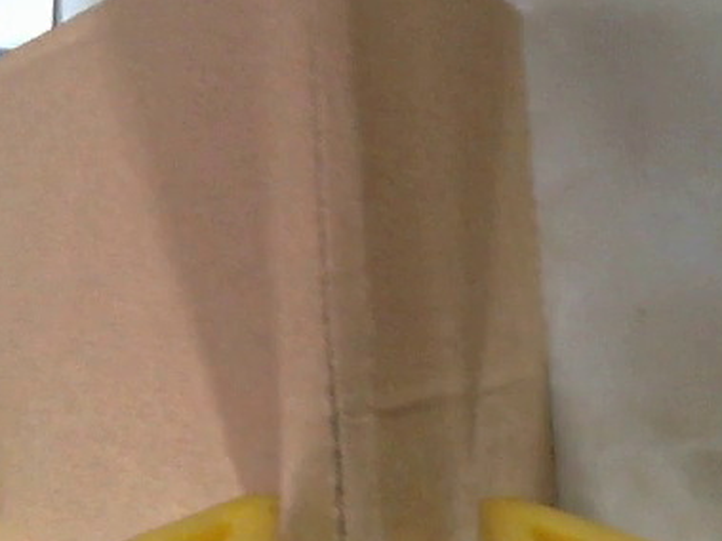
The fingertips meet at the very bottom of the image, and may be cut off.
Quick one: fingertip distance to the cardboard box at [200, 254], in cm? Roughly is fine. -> Approx. 4 centimetres
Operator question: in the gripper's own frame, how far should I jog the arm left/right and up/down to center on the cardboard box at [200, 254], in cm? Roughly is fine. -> 3 centimetres to the left; 3 centimetres up
